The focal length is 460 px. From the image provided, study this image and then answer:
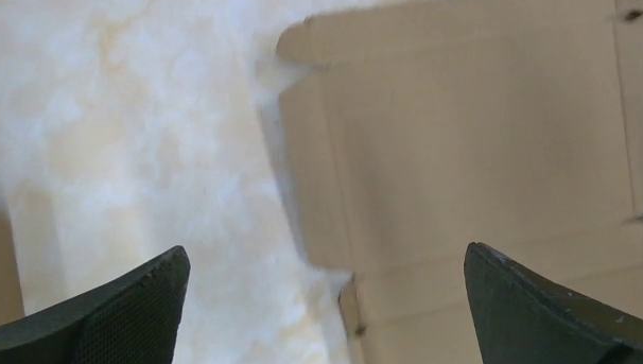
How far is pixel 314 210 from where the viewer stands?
293 mm

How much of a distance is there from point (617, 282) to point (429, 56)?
19.6cm

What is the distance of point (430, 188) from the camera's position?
29.9 centimetres

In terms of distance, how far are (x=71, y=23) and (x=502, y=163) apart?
0.297m

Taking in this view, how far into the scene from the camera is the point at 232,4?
0.315m

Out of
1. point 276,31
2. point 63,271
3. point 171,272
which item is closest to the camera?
point 171,272

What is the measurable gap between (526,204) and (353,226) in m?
0.117

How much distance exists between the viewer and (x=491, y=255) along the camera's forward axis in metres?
0.131

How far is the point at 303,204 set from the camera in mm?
287

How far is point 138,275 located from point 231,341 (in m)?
0.180

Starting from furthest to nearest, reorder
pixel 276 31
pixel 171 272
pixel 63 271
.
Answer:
pixel 276 31 → pixel 63 271 → pixel 171 272

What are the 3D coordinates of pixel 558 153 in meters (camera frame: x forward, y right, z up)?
(0.295, 0.155, 0.019)

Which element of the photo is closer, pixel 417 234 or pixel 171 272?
pixel 171 272

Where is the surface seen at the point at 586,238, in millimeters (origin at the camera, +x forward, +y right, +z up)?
(302, 178, -38)

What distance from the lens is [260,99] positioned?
0.999ft

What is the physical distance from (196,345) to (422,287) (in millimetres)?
144

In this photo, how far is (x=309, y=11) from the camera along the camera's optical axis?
1.044ft

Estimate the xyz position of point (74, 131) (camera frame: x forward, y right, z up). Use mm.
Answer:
(292, -156, 32)

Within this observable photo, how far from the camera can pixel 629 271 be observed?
0.988ft

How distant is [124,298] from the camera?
0.323 ft

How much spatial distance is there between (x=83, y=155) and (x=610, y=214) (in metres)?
0.348

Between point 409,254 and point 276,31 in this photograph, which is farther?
point 276,31

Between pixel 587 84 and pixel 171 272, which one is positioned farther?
pixel 587 84
